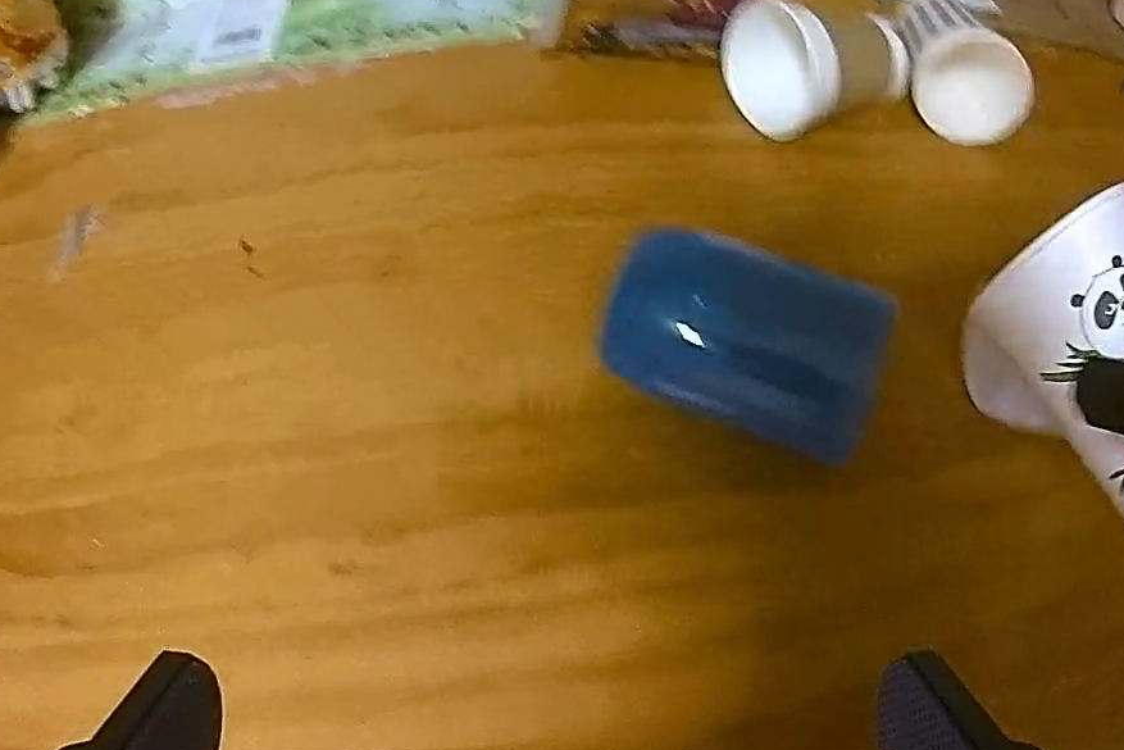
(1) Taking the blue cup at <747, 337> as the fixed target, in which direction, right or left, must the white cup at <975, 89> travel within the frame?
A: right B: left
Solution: B
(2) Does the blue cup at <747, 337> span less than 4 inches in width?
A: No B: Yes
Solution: B
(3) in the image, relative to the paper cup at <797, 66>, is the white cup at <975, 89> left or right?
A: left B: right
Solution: B
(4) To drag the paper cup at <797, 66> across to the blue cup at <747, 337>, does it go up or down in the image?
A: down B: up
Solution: A
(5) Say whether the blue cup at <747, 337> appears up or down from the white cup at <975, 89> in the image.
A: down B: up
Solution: A
